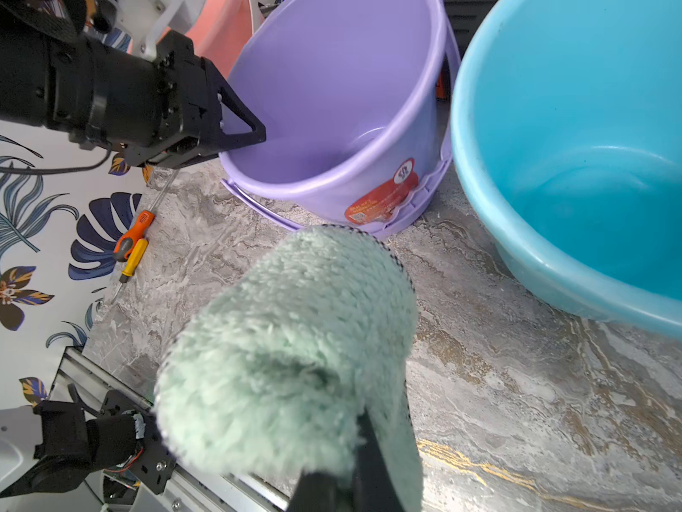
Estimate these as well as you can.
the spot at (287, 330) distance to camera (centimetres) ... 7
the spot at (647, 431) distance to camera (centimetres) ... 22
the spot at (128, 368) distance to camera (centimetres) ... 52
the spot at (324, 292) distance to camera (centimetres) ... 8
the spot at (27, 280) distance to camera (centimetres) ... 55
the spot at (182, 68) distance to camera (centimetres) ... 22
